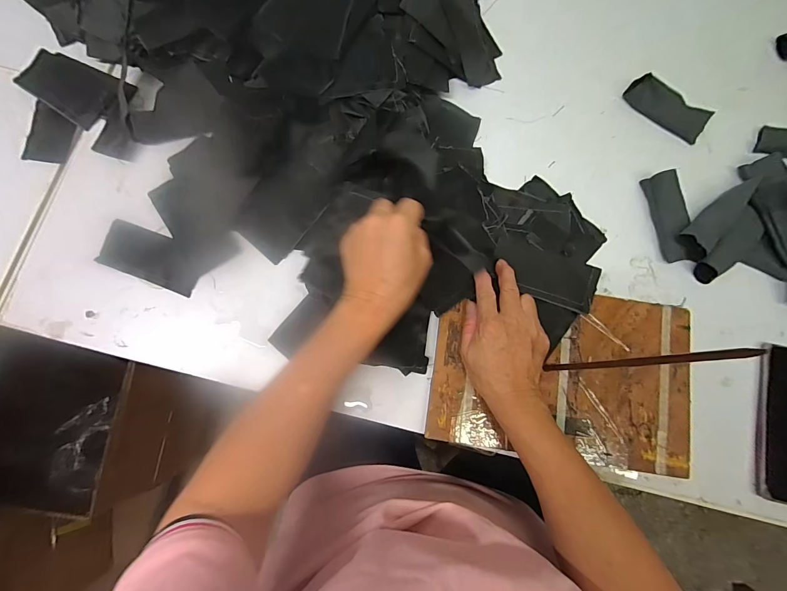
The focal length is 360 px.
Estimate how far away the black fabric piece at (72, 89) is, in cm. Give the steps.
Endpoints: (33, 59), (109, 108)
Actual span ≈ 11.1 cm
Span in the image = √((109 - 33)² + (108 - 59)²) = 90 px
Depth = focal length · actual span / span in the image = 360 · 11.1 / 90 = 44.4 cm
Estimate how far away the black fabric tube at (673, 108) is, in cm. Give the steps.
Endpoints: (629, 84), (704, 129)
Actual span ≈ 10.8 cm
Span in the image = √((704 - 629)² + (129 - 84)²) = 87 px
Depth = focal length · actual span / span in the image = 360 · 10.8 / 87 = 44.7 cm
